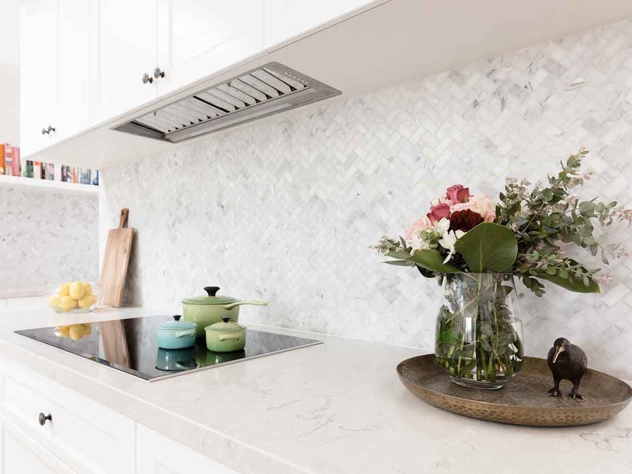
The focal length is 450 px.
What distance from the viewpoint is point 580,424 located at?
2.08 feet

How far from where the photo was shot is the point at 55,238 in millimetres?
3845

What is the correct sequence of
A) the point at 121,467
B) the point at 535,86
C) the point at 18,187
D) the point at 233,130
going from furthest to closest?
the point at 18,187 → the point at 233,130 → the point at 535,86 → the point at 121,467

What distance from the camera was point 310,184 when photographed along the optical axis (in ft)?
4.50

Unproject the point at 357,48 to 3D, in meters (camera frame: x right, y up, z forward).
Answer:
(0.09, 0.41, 0.97)

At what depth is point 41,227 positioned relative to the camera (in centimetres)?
375

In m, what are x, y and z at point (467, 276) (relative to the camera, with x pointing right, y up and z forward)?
(0.25, -0.06, 0.75)

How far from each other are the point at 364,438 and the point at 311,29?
72 cm

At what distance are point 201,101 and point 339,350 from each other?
85 centimetres

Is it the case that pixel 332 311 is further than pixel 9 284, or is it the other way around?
pixel 9 284

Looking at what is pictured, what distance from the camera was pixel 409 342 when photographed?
44.5 inches

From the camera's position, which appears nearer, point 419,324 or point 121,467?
point 121,467

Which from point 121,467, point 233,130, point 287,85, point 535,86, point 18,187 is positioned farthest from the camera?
point 18,187

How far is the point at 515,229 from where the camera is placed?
82cm

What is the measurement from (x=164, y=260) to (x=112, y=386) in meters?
1.15

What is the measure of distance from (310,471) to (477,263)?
424 millimetres

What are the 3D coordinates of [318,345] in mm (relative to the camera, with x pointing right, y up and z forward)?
(4, -289, 1192)

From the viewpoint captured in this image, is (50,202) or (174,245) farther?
(50,202)

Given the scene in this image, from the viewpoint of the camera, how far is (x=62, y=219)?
390cm

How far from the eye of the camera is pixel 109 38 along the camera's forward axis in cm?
139

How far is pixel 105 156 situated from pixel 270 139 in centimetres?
93

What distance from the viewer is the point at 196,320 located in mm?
1275

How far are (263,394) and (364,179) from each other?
0.67 metres
